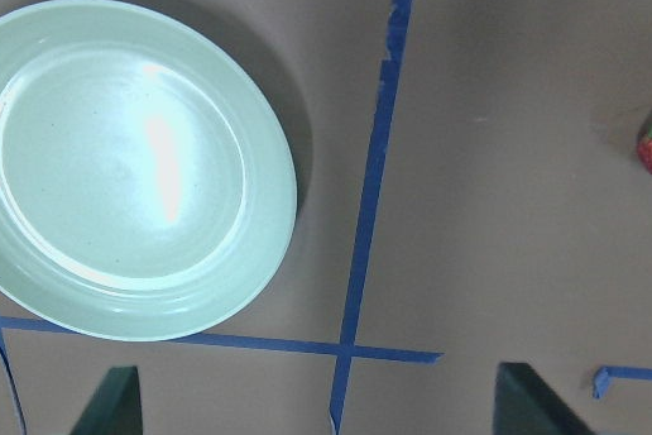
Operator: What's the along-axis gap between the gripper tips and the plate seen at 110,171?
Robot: 17.6 cm.
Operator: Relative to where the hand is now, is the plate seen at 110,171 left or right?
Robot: Left.
